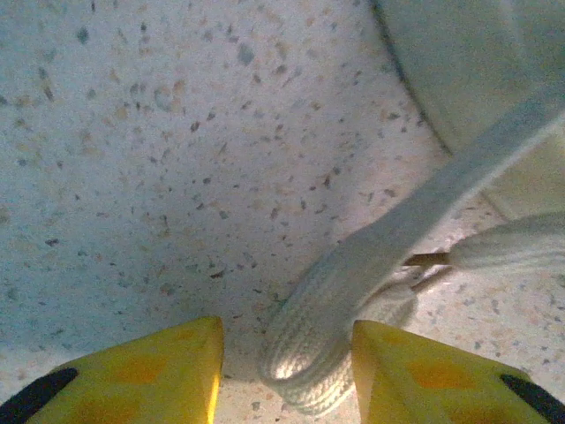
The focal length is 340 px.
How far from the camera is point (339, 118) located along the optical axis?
0.093 meters

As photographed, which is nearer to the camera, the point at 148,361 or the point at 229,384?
the point at 148,361

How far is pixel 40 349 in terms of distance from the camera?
0.092 metres

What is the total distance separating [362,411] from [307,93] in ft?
0.265

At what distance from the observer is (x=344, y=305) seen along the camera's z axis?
0.097m

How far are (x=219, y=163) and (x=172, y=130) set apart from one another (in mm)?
14

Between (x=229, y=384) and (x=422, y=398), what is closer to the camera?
(x=422, y=398)

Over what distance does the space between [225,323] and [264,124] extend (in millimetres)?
56

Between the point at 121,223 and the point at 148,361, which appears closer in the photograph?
the point at 148,361

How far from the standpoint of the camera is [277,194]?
0.094 meters

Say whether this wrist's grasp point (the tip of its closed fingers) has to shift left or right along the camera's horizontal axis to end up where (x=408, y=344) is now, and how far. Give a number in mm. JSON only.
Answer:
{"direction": "right", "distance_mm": 26}

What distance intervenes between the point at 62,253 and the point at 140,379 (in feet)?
0.143

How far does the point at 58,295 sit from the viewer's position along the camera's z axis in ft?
0.297

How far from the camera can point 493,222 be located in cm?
10.4

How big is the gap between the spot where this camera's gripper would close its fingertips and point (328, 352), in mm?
15

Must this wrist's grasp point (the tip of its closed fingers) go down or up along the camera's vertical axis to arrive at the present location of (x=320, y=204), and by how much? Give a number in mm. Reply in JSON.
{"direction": "up", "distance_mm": 36}

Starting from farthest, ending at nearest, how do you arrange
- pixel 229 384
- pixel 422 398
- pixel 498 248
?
pixel 229 384 → pixel 498 248 → pixel 422 398

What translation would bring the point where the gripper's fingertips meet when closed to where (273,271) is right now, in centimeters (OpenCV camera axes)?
(-0.4, -1.7, 0.4)

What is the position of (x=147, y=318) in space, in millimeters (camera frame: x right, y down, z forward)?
(-37, 30, 95)

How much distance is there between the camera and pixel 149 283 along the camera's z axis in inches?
3.67

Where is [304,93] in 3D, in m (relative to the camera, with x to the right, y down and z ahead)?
(0.006, -0.031, 0.091)

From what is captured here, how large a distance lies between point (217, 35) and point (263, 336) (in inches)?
3.24

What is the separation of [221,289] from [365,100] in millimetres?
65

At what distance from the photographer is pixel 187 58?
8.6cm

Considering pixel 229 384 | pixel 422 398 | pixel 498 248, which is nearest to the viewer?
pixel 422 398

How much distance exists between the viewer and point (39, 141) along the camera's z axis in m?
0.084

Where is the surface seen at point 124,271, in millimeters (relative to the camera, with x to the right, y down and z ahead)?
(-42, 16, 92)
